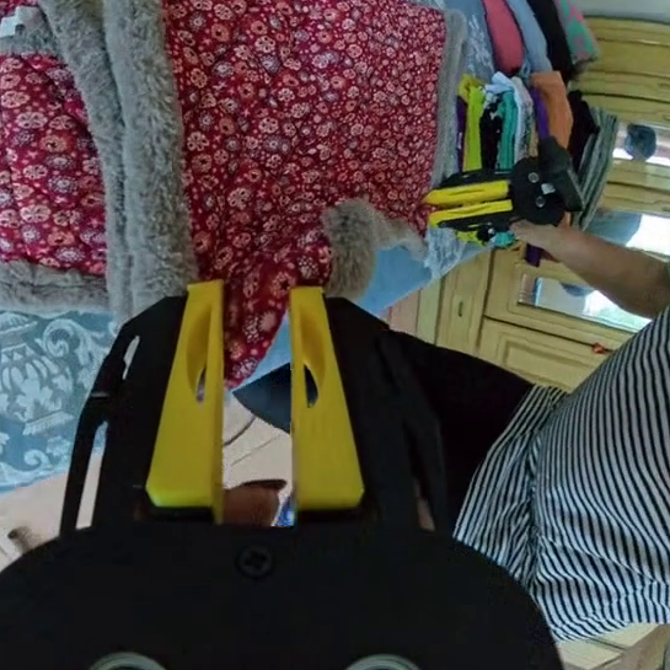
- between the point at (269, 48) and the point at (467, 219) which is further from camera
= point at (467, 219)
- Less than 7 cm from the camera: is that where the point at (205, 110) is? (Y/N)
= N
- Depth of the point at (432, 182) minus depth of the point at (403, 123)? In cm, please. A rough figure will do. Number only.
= 7
